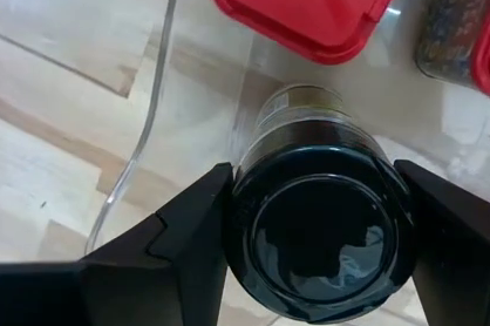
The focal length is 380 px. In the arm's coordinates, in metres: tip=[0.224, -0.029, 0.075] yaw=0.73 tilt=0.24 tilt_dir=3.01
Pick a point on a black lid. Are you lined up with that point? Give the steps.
Black lid: pixel (318, 233)
Going straight down, the gripper lands at: (320, 184)
Error right in the image: about 0.001 m
Error up in the image: about -0.002 m
Image right, in the arm's axes = (cos(yaw), sin(yaw)) = (cos(0.73), sin(0.73)) = (0.745, 0.667)
Image up, in the arm's axes = (-sin(yaw), cos(yaw)) = (-0.667, 0.745)
Move = error right * image right + error up * image up = 0.001 * (0.745, 0.667) + (-0.002) * (-0.667, 0.745) = (0.002, -0.001) m
New position = tip + move = (0.224, -0.029) + (0.002, -0.001) = (0.226, -0.030) m
Length of the move = sqrt(0.002^2 + (-0.001)^2) = 0.002 m
Lined up (within 0.02 m)? 0.002 < 0.02, so yes
